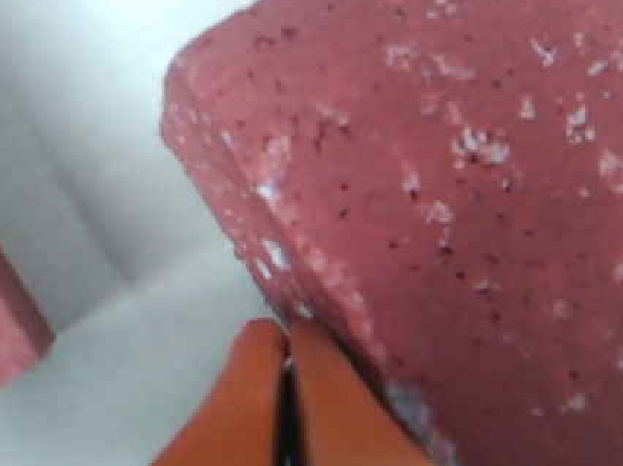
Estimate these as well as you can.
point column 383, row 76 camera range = 10.2 cm
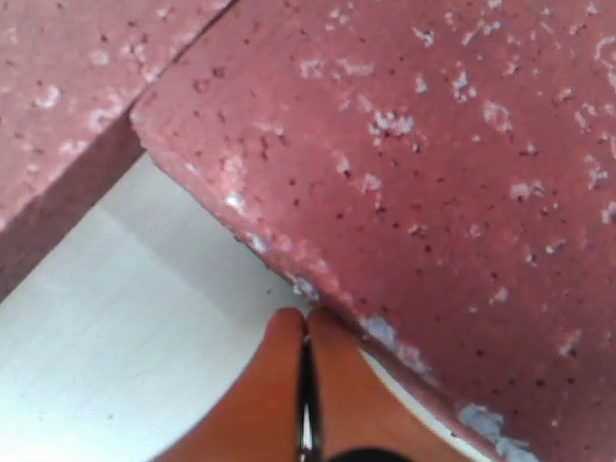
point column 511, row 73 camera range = 10.5 cm
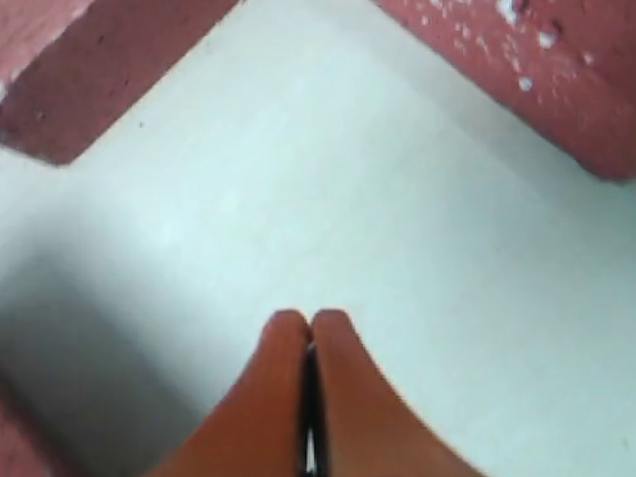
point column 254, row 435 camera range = 7.7 cm
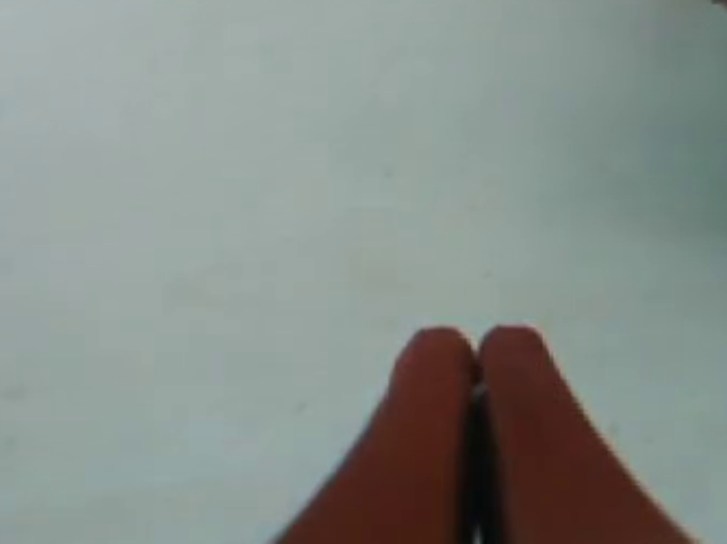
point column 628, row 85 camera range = 19.6 cm
